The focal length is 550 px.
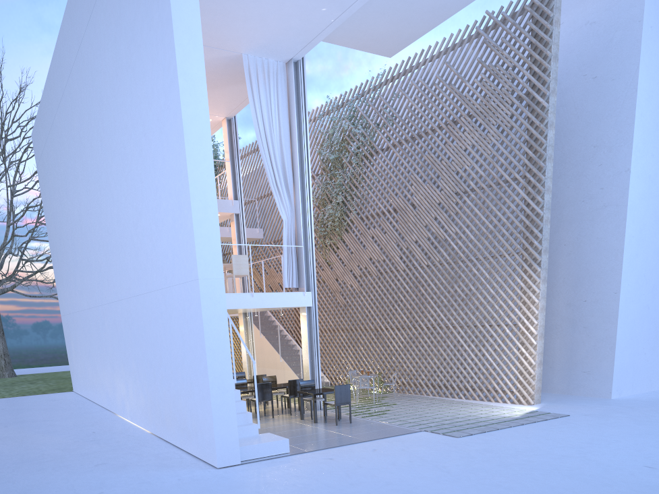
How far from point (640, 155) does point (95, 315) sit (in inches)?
266

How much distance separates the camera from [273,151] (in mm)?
6882

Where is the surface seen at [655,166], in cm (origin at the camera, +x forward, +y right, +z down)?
(705, 365, -82)

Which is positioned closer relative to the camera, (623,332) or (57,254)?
(623,332)

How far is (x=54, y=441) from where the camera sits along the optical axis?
540 centimetres

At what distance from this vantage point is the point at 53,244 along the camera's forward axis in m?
10.2

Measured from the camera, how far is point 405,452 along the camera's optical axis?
4.23m

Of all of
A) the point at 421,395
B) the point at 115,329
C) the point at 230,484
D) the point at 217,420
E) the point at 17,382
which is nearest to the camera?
the point at 230,484

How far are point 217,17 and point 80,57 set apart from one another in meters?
1.67

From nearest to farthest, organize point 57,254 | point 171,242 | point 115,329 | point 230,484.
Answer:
point 230,484
point 171,242
point 115,329
point 57,254

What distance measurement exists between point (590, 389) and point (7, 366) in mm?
14547

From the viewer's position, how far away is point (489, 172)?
7.13 metres

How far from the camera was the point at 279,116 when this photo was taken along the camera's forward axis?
274 inches

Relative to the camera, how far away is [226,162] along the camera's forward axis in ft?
28.2

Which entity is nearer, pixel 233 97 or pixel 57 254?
pixel 233 97

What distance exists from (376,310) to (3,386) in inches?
357

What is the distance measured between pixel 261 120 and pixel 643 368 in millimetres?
5310

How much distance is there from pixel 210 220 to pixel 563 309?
4892mm

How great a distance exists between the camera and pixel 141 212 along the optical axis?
207 inches

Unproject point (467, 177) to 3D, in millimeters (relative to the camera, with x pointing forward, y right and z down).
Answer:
(7301, 1606, -736)

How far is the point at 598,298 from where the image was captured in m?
6.85

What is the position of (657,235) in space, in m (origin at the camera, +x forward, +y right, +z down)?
(7.05, 3.82, -0.10)

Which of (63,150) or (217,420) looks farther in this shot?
(63,150)
